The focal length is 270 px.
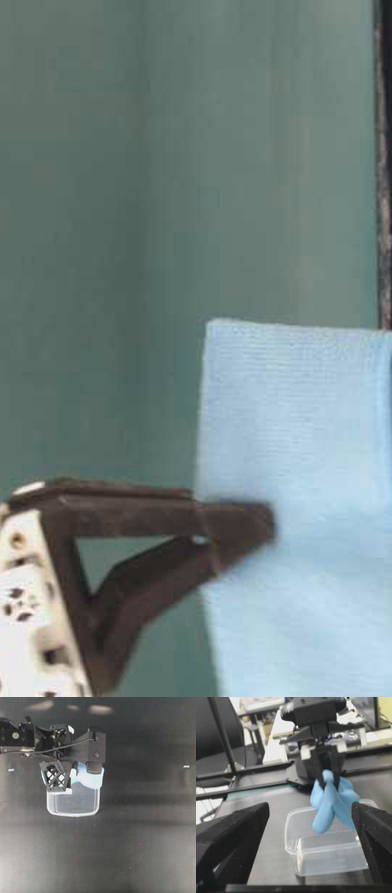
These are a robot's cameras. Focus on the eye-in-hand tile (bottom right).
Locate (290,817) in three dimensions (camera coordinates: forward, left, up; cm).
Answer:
(53.4, 0.6, -4.5)

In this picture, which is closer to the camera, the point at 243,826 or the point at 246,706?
the point at 243,826

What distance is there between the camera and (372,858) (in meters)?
0.121

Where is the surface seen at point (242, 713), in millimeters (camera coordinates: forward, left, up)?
(2049, 390, 618)

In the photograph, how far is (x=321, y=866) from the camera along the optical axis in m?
0.472

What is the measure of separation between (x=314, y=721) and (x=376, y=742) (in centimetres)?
78.4

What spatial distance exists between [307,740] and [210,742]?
147.2cm

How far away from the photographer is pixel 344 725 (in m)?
0.419

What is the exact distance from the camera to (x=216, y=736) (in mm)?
1748

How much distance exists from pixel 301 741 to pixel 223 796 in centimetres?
43.1

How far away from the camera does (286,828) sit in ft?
1.635

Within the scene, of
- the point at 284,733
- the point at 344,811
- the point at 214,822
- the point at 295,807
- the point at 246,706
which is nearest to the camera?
the point at 214,822

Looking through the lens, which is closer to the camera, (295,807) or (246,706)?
(295,807)

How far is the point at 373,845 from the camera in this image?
12.6 centimetres

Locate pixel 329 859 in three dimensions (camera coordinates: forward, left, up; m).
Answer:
(0.461, -0.062, -0.113)

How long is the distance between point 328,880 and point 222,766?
1.313m

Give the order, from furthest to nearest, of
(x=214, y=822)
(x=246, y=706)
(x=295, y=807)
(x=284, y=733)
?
(x=246, y=706), (x=284, y=733), (x=295, y=807), (x=214, y=822)

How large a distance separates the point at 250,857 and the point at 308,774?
0.633 meters

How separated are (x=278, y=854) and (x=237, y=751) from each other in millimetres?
1327

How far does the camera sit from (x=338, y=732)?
1.382ft

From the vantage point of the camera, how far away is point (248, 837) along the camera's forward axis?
13.1 cm

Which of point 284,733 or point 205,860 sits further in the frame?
point 284,733

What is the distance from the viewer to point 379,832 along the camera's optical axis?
10.8 cm
